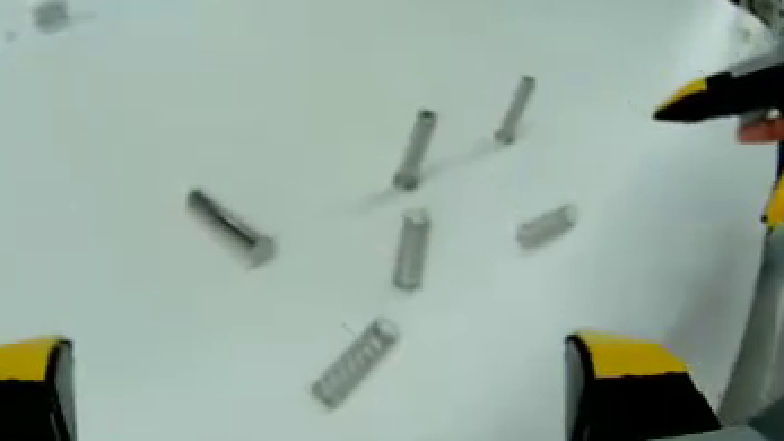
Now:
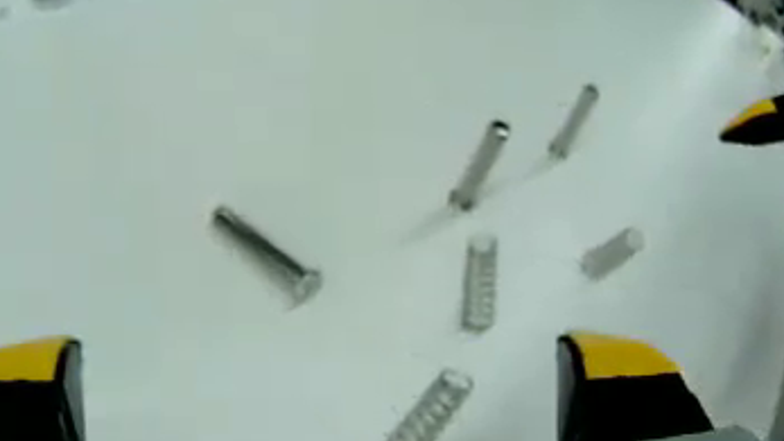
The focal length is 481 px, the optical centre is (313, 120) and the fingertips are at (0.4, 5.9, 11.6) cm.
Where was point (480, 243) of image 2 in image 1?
[414, 215]
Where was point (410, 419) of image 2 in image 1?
[344, 358]
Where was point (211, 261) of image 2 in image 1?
[184, 236]
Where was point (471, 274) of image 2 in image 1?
[406, 242]
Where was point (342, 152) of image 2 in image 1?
[300, 142]
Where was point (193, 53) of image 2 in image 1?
[176, 64]
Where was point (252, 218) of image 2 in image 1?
[220, 197]
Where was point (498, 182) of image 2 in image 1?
[438, 164]
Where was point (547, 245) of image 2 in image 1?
[483, 218]
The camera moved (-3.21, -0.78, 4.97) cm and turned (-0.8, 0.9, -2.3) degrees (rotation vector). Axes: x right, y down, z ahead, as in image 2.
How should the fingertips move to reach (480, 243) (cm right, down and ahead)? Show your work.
Same point in image 1: (414, 215)
Lens distortion: too large to triangulate
Depth by eye ~ 22.8 cm
Right of the camera ~ 8.4 cm
Down from the camera ~ 6.2 cm
From the fingertips = (right, down, depth) - fingertips = (8.4, 6.2, 22.8) - (0.4, 5.9, 11.6) = (8.0, 0.3, 11.2) cm
Between the fingers? no
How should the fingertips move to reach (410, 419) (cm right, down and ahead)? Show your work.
Same point in image 1: (344, 358)
Lens distortion: too large to triangulate
Depth by eye ~ 16.5 cm
Right of the camera ~ 3.9 cm
Down from the camera ~ 12.1 cm
From the fingertips = (right, down, depth) - fingertips = (3.9, 12.1, 16.5) - (0.4, 5.9, 11.6) = (3.5, 6.2, 4.9) cm
Between the fingers? no
